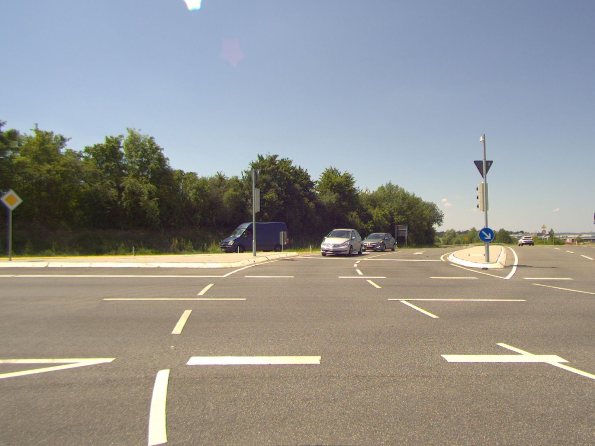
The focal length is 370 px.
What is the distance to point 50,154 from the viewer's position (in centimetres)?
2906

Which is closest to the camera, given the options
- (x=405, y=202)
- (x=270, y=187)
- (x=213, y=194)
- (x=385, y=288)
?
(x=385, y=288)

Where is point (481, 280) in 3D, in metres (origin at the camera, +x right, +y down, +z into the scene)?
(5.31, 1.58, 10.23)

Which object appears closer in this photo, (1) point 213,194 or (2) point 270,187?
(1) point 213,194

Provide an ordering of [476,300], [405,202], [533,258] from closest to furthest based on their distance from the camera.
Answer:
1. [476,300]
2. [533,258]
3. [405,202]

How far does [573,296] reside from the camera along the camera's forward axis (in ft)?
26.1

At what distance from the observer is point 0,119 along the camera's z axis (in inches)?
1201

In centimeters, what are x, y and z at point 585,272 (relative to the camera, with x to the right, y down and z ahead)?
(982, 161, 1187)

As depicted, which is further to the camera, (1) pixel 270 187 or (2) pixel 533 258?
(1) pixel 270 187

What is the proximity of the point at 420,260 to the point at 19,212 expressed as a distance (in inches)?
1171

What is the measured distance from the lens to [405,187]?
231 feet

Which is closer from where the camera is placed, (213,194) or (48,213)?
(48,213)

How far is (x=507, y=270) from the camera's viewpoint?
1225 centimetres

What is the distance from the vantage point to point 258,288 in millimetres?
8763

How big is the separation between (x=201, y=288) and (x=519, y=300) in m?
7.13

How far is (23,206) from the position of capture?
29171mm

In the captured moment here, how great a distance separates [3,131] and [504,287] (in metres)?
34.9

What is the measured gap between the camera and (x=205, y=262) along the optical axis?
46.2 ft

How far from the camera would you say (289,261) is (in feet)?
50.6

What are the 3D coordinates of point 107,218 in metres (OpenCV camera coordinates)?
(-16.10, -0.39, 32.27)

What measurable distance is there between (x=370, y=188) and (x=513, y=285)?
2128 inches

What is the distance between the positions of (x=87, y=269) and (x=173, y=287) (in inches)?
190

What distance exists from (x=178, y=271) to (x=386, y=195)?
208ft
